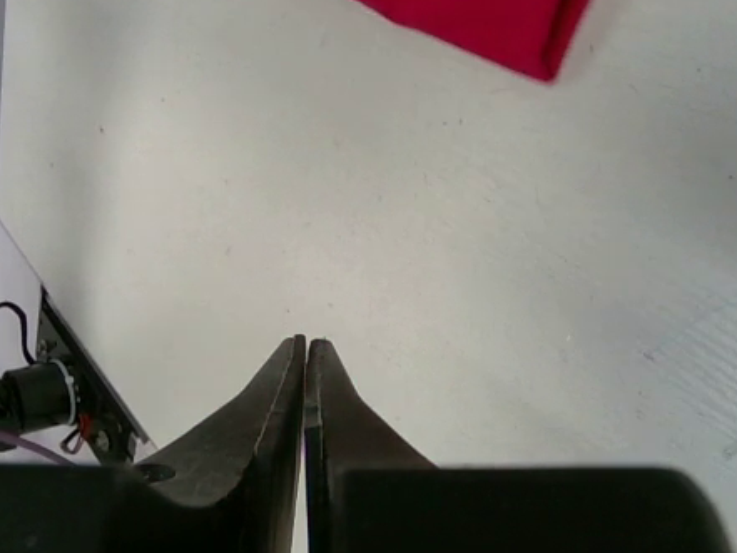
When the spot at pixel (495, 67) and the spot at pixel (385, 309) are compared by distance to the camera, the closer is the spot at pixel (495, 67).
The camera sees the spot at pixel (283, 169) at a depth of 372 mm.
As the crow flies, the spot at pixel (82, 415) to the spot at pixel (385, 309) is 413 mm.
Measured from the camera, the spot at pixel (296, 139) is 360 mm away.
